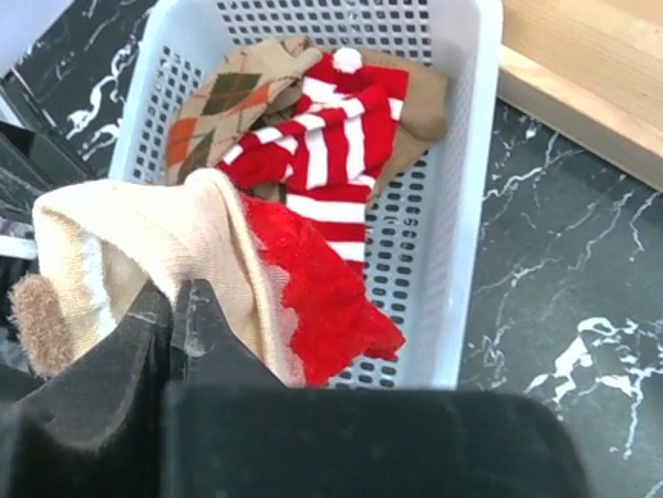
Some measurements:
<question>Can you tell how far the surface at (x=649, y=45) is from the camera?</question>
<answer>52.0 cm from the camera.</answer>
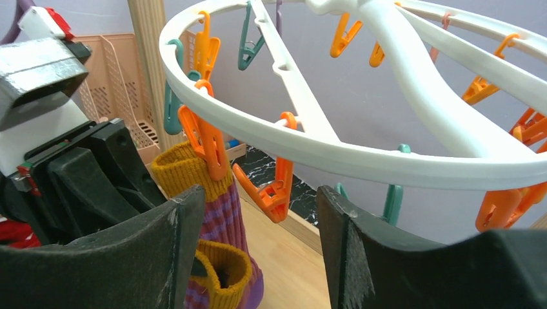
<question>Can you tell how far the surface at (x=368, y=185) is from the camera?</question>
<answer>64.5 cm from the camera.</answer>
